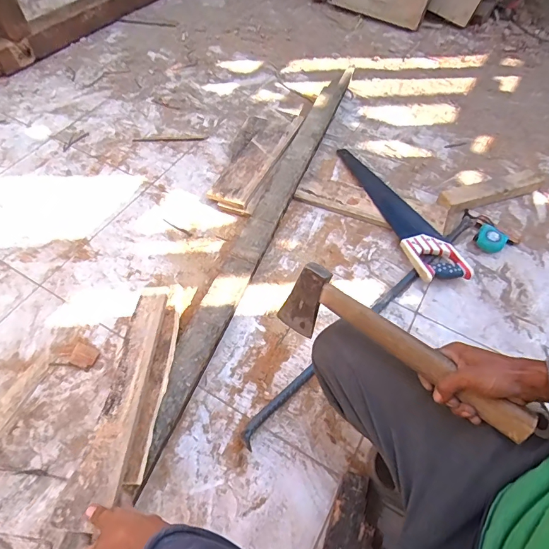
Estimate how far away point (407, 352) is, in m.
0.50
